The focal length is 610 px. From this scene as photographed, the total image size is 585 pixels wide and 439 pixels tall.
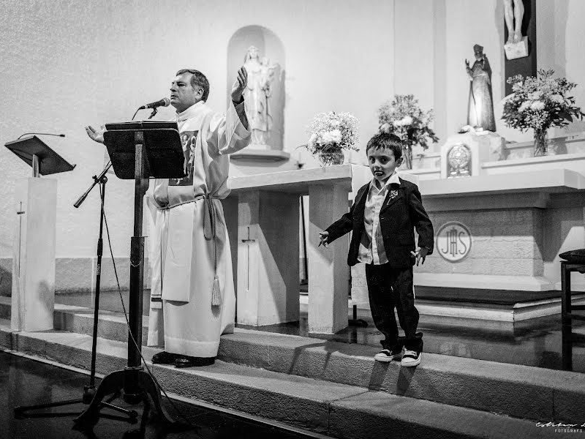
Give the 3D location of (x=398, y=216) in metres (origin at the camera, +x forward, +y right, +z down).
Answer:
(2.92, 0.51, -0.02)

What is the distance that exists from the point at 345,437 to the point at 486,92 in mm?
6730

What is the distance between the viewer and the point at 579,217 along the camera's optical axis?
6.08 meters

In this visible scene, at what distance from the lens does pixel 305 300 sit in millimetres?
6170

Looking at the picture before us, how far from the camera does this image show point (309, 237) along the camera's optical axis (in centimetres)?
404

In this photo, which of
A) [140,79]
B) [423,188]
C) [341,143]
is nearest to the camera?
[341,143]

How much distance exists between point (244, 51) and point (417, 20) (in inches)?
115

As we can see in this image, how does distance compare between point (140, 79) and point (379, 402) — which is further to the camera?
point (140, 79)

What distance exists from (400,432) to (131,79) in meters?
6.56

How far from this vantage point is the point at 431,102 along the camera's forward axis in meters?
9.84

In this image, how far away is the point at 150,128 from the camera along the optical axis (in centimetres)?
288

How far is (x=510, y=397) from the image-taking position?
2.54 metres

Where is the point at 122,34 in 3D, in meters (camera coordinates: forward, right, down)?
(7.90, -2.21, -2.40)

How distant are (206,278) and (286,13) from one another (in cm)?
692

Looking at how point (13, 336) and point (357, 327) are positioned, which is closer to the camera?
point (357, 327)

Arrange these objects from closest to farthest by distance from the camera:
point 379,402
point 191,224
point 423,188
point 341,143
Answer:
point 379,402 < point 191,224 < point 341,143 < point 423,188

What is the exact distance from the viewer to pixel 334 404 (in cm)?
276

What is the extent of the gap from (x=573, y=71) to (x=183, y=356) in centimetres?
724

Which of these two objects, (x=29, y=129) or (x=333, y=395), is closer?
(x=333, y=395)

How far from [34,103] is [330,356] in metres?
5.42

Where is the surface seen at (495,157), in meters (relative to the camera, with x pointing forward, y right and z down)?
(7.98, 2.64, -0.81)

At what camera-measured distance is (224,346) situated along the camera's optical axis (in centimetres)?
373

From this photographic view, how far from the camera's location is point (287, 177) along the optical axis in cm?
408
